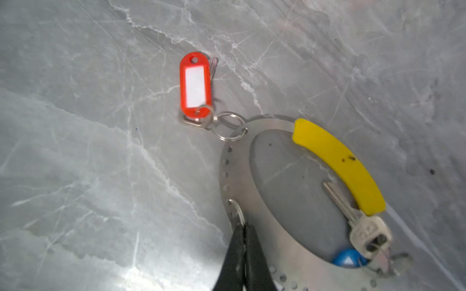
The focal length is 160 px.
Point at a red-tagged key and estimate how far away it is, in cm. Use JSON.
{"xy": [195, 74], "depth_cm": 12.2}
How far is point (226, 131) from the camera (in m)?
0.120
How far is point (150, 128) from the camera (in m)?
0.118
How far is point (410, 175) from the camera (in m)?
0.121
